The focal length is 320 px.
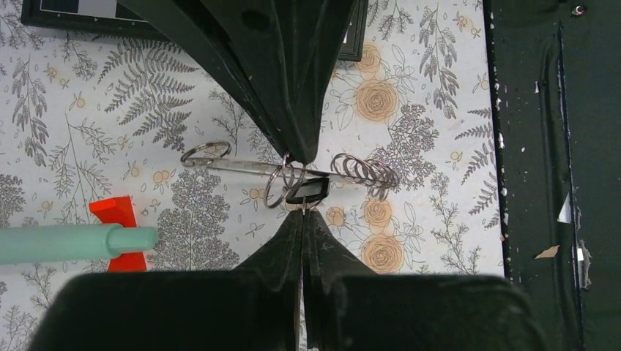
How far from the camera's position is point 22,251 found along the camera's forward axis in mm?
275

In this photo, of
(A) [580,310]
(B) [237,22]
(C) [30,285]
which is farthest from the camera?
(C) [30,285]

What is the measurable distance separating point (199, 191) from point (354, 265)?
252 millimetres

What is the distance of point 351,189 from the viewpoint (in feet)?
0.985

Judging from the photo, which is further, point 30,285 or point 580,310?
point 30,285

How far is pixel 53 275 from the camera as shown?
31.0 cm

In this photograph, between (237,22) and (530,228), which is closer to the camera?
(237,22)

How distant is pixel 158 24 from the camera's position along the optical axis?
0.090 m

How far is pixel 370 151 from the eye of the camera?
0.299 meters

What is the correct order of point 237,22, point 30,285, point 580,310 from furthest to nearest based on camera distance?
point 30,285
point 580,310
point 237,22

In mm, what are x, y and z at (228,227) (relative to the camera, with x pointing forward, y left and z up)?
(304, 81, -47)

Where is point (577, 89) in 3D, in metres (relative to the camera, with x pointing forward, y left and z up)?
(0.289, -0.247, 0.083)

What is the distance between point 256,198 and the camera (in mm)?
303

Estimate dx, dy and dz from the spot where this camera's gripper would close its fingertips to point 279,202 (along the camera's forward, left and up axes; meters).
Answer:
(0.152, 0.029, -0.004)

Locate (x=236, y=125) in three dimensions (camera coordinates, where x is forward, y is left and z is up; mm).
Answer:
(304, 73, 52)

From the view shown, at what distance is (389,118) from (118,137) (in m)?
0.265

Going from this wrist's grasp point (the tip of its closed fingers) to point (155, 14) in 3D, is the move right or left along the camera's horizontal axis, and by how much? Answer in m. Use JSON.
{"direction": "left", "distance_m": 0.041}

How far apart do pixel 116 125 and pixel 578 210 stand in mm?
447

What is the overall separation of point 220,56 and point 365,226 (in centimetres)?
23.2

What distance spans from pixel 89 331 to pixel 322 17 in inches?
4.44

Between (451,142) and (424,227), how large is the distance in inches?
3.32

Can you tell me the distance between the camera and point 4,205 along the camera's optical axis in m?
0.312

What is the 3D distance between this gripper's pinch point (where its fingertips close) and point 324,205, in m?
0.153

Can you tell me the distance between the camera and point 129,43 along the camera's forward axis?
308 millimetres

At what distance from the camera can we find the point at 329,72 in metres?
0.136

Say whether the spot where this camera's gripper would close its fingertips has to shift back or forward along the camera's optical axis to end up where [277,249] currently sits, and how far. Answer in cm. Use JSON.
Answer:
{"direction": "back", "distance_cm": 5.6}

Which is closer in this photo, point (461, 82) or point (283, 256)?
point (283, 256)
